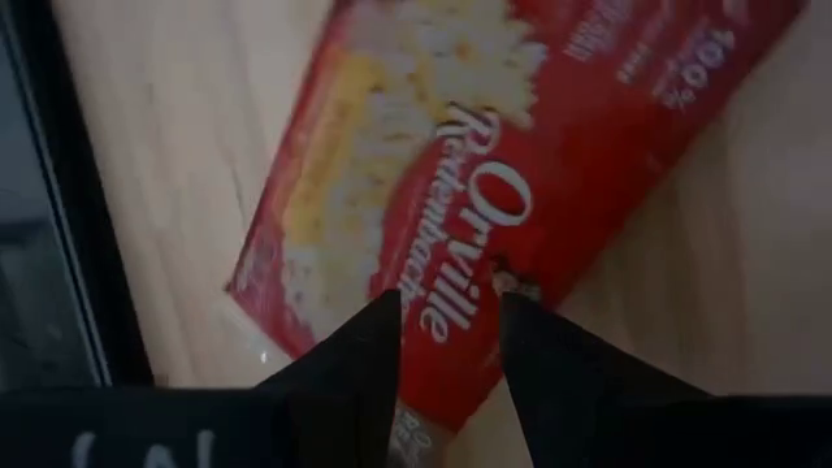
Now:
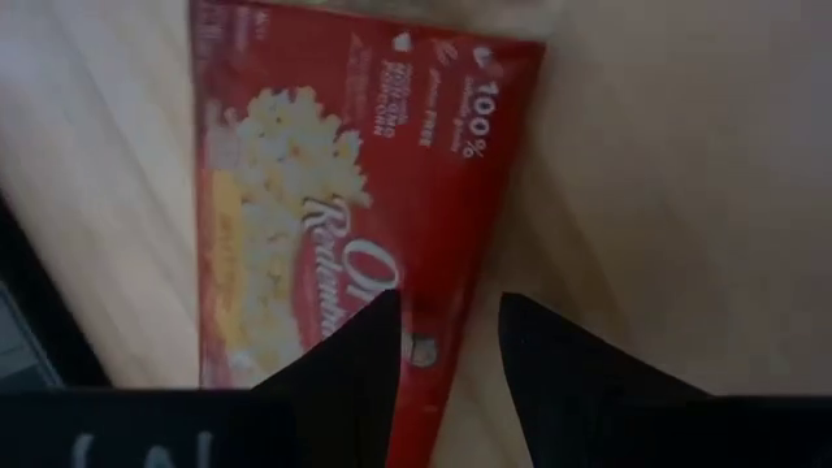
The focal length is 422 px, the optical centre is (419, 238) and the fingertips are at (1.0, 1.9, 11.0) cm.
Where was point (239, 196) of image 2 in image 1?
[371, 83]
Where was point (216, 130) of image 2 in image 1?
[368, 6]
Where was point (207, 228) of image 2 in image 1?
[314, 108]
